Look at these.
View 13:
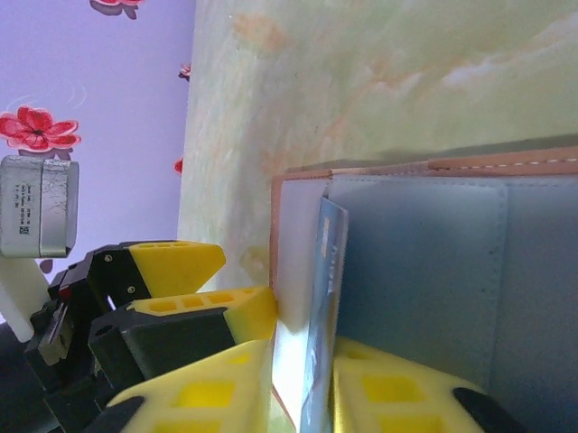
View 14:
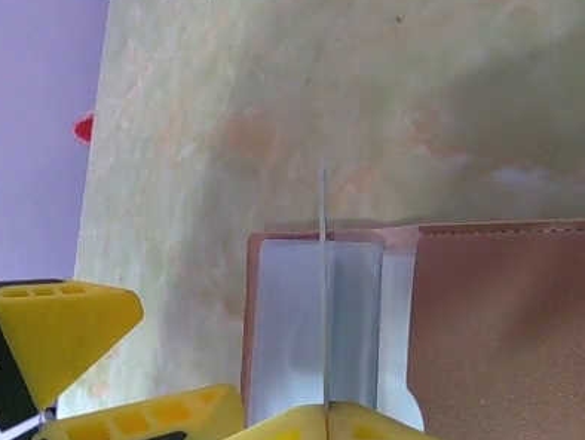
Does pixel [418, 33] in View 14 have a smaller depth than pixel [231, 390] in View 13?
no
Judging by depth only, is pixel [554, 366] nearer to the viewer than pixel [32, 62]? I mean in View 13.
yes
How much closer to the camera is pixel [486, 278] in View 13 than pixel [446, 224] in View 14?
2.9 in
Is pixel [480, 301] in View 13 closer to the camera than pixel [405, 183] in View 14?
yes
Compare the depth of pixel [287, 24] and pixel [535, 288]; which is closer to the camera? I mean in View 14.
pixel [535, 288]
